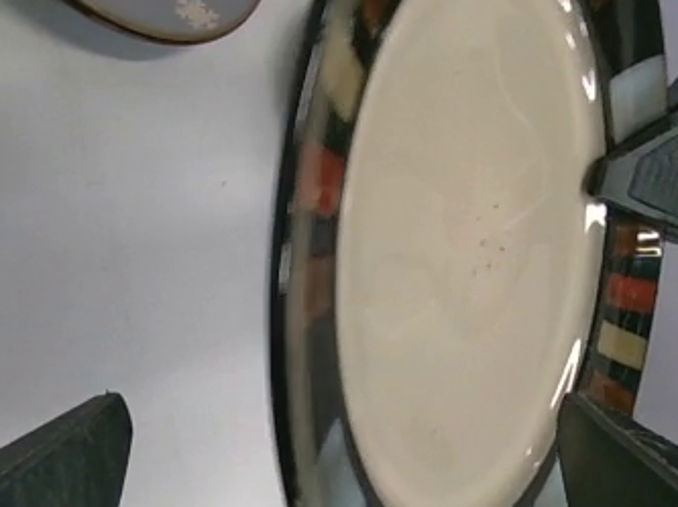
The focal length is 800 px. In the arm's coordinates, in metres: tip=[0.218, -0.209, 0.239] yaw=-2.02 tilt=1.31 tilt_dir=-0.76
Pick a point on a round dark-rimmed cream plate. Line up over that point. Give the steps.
Round dark-rimmed cream plate: pixel (455, 288)
Where the gripper would land: (340, 411)
Offset right in the picture ≈ 0.051 m
Offset up in the picture ≈ 0.039 m
Picture right, in the arm's axes = (cos(yaw), sin(yaw)) = (cos(-2.02), sin(-2.02)) = (-0.434, -0.901)
Picture up, in the arm's axes = (-sin(yaw), cos(yaw)) = (0.901, -0.434)
Move = offset right · picture right + offset up · picture up = 0.051 · (-0.434, -0.901) + 0.039 · (0.901, -0.434) = (0.013, -0.063) m
New position = tip + move = (0.218, -0.209) + (0.013, -0.063) = (0.231, -0.272) m
Distance to move = √(0.013² + (-0.063)²) = 0.064 m
Lined up before moving (within 0.02 m)? 0.064 ≥ 0.02, so no
